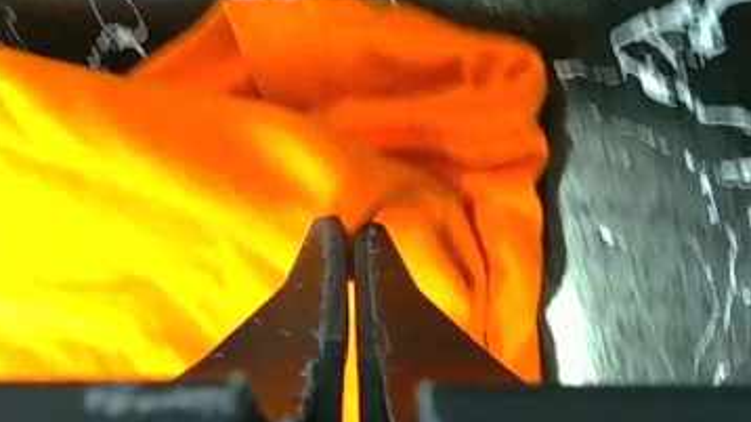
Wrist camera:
Looking at the gripper, is the orange cloth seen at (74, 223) off to its left or its right?
=> left
After a 2.7 cm push forward along its pointing axis, is the end effector still shy of the orange cloth? (yes/no)
=> yes
